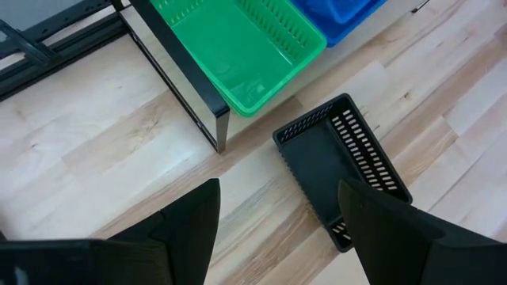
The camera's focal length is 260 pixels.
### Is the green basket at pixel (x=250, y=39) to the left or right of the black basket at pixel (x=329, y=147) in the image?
left

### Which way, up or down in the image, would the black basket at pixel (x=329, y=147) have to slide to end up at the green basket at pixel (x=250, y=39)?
up

